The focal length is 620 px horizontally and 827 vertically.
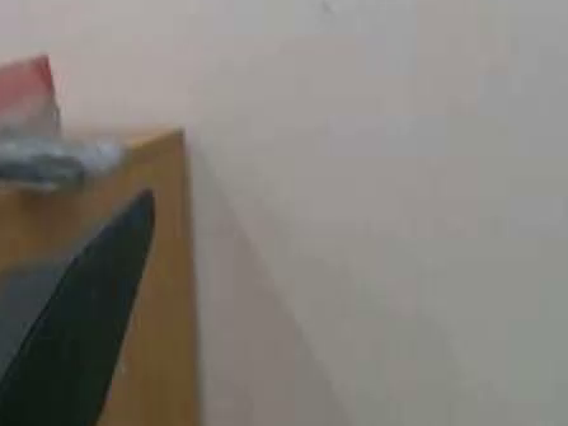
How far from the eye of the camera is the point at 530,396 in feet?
2.344

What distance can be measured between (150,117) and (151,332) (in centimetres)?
20.7

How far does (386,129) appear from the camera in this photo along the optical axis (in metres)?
0.708

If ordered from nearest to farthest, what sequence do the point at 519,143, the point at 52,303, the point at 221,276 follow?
the point at 52,303 → the point at 519,143 → the point at 221,276

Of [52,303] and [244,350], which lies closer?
[52,303]

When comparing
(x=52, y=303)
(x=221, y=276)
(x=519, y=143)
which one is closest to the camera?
(x=52, y=303)

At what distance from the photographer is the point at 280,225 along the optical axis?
0.765m

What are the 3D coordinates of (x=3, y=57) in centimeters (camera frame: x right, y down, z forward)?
(-35.9, -15.2, 83.1)

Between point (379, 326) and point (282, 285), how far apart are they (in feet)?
0.406

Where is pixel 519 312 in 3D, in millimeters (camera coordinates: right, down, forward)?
(272, 87, 701)

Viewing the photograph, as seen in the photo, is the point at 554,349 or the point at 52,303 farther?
the point at 554,349

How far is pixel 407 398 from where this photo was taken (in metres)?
0.758

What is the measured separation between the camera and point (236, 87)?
0.751 metres

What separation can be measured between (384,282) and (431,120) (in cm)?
15.7

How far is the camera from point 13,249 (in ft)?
1.598

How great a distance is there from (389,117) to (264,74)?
0.153 m

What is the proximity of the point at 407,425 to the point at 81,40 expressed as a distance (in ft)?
1.769

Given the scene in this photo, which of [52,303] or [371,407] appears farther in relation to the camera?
[371,407]

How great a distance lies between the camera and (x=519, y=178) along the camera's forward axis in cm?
67.6

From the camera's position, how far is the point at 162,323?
72.3 cm

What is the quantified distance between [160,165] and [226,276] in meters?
0.146

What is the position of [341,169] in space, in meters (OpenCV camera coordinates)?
(0.068, -0.039, 0.732)

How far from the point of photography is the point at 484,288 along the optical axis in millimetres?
708
